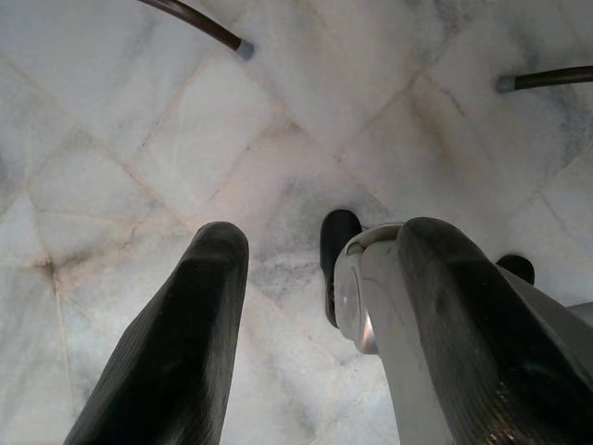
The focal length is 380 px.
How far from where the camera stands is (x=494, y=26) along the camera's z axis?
2.004 ft

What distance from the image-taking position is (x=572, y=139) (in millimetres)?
624

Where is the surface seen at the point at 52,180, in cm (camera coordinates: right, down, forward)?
(-42.6, -7.1, 64.9)

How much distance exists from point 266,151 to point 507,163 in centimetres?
40.2

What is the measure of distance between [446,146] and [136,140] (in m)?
0.519

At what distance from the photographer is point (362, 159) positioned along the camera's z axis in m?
0.628

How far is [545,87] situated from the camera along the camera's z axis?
612 millimetres

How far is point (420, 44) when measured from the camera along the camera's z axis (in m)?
0.615

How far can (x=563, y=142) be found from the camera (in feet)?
2.048

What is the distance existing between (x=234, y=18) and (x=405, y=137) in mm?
349

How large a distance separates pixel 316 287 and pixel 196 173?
279mm

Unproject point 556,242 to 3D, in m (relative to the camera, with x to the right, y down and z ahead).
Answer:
(0.434, 0.035, 0.634)

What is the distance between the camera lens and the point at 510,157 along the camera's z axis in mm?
626

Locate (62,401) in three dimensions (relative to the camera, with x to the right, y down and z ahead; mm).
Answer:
(-422, 322, 672)

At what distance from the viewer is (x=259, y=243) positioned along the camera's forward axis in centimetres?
64.1

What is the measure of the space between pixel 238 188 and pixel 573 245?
0.572 m

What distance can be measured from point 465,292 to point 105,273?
0.697 m

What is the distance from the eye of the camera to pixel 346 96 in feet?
2.054
